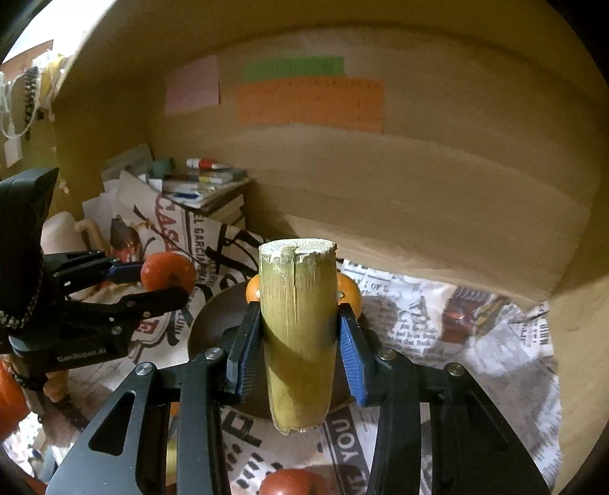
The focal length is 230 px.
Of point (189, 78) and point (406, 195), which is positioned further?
point (189, 78)

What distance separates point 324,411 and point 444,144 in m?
0.263

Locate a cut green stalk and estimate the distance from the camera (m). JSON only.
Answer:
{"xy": [298, 335], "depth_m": 0.097}

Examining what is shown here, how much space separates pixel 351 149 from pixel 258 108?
0.139m

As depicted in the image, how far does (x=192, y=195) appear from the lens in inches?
10.83

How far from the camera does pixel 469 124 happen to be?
0.169 metres

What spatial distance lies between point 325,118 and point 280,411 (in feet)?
0.922

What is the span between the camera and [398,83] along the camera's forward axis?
18.2cm

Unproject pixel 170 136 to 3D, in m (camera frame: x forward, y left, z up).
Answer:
(0.366, 0.246, 0.223)

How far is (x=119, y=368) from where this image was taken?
0.192 meters

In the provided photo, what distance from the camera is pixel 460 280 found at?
0.873 feet

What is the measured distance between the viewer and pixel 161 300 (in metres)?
0.143

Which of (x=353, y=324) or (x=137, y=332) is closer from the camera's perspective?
(x=353, y=324)

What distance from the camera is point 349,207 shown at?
0.974ft

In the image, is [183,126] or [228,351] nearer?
[228,351]

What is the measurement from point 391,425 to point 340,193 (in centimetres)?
27.6

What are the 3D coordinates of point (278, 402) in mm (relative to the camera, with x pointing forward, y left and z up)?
(101, 10, -75)

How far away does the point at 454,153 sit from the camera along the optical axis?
7.70 inches
